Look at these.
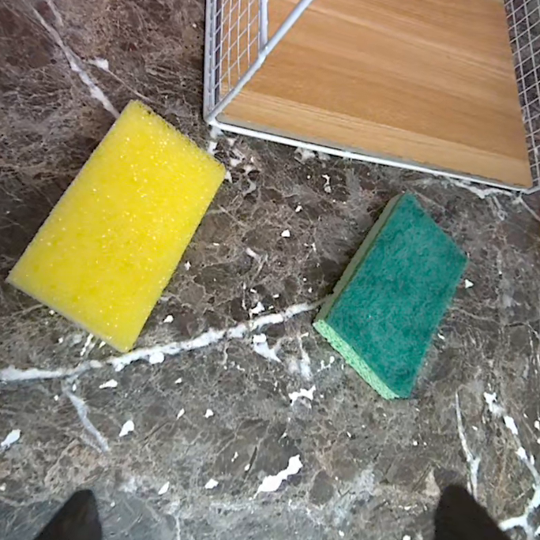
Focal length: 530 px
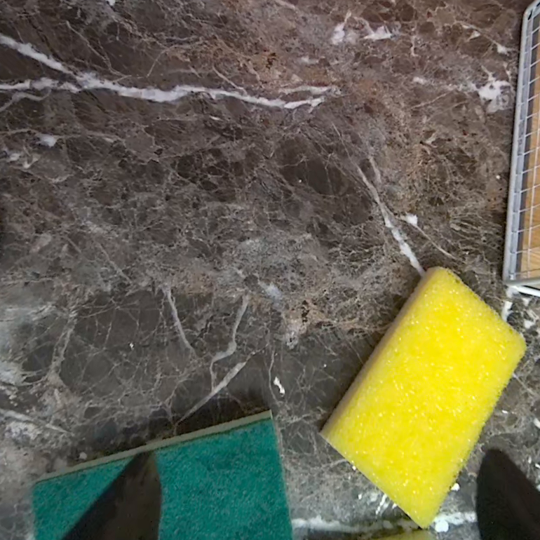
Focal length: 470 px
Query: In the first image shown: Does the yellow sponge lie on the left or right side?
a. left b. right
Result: a
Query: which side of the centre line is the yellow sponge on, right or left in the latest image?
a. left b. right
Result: b
